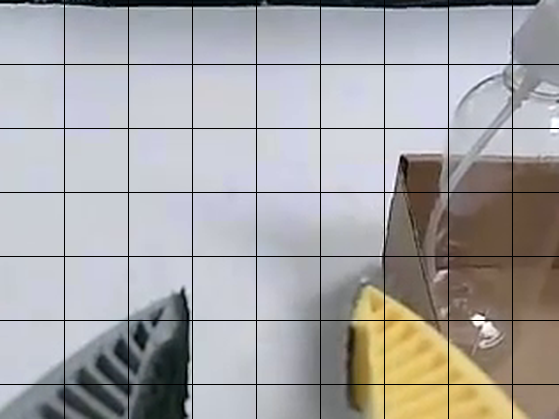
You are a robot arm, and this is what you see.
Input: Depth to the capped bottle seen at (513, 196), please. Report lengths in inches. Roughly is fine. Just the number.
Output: 9
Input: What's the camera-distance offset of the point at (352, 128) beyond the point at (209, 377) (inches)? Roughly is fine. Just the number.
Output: 3
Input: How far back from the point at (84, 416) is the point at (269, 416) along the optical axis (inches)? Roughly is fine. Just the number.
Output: 5
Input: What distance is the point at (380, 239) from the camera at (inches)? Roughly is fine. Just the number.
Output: 11
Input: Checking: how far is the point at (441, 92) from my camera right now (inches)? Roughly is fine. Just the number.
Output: 14
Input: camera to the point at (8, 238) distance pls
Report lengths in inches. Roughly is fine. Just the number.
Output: 11
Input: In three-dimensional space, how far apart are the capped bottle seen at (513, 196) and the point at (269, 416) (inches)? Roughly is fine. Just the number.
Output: 4
